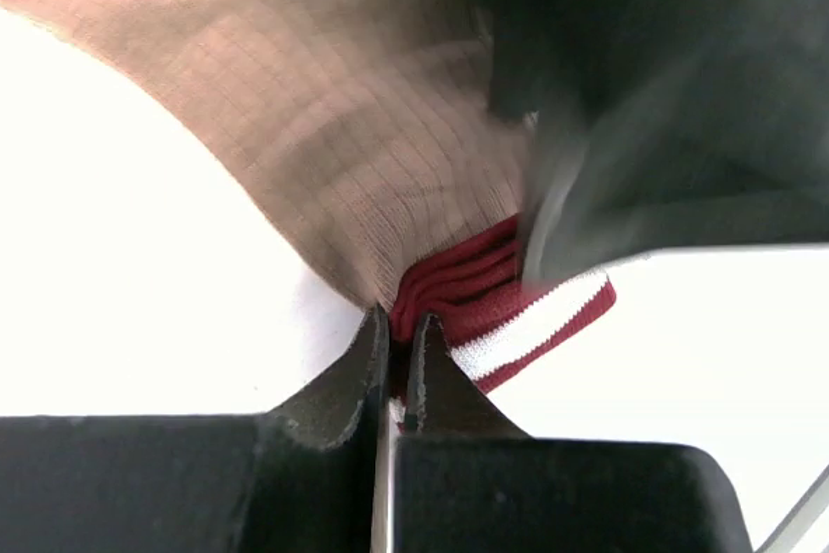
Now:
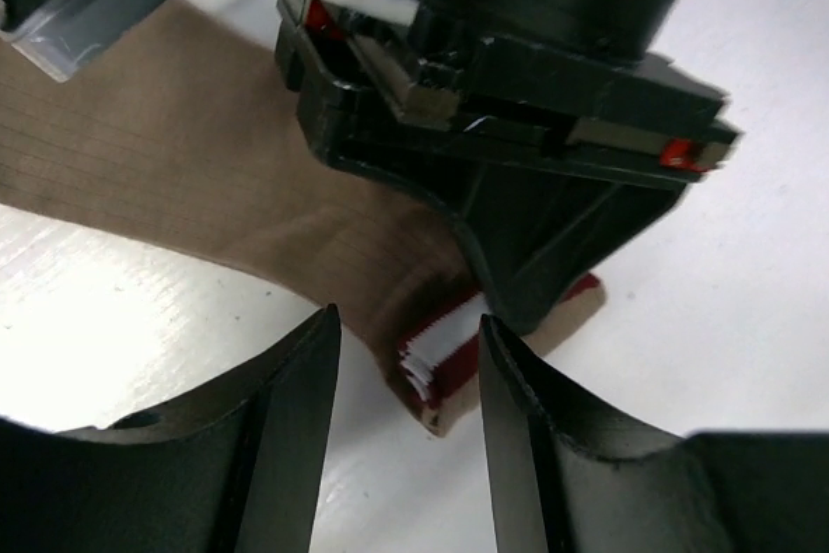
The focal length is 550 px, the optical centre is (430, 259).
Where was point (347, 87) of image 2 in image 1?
moved
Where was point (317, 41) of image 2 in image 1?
moved
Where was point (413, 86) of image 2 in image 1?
moved
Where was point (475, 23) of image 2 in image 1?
moved
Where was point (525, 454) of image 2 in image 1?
on the gripper
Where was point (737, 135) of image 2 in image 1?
moved
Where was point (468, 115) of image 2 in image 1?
moved
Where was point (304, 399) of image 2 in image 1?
on the gripper
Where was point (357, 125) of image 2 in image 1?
moved
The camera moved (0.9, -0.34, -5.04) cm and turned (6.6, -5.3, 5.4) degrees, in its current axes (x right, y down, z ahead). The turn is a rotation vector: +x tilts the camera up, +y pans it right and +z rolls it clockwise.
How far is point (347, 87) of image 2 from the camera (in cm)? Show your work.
Match in image 1: it moved, so can't triangulate
Depth by eye ≈ 9.3 cm
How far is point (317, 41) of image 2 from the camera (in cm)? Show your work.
Match in image 1: it moved, so can't triangulate
Depth by eye ≈ 11.1 cm
